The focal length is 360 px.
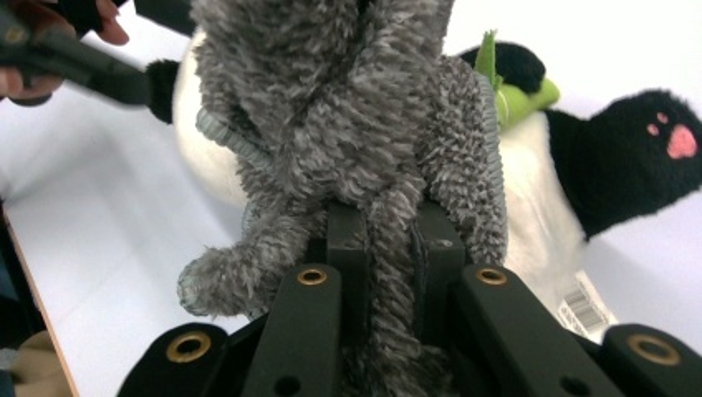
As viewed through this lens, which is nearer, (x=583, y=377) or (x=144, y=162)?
(x=583, y=377)

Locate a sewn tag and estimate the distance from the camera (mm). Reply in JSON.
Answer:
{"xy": [585, 310], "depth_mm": 189}

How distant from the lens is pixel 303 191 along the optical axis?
92 millimetres

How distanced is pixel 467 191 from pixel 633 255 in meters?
0.169

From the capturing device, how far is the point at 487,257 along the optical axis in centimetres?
8.7

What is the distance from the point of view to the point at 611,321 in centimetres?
18.5

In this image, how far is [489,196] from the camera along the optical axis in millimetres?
89

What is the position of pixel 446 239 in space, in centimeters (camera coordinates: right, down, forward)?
(2.0, 0.9, 7.7)

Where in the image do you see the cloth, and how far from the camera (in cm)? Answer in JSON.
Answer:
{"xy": [346, 106], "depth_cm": 8.1}

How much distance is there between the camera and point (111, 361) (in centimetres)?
24.4

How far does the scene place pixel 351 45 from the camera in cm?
8.3

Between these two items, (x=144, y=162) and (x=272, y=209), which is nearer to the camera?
(x=272, y=209)

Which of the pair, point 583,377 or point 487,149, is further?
point 487,149

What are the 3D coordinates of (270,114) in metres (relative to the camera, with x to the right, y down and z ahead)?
(-0.019, -0.020, 0.086)

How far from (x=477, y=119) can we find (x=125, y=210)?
0.296 m

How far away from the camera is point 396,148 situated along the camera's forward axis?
8.6 cm

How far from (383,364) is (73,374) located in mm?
277

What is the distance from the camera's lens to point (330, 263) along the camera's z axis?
77mm

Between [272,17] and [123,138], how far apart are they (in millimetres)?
311
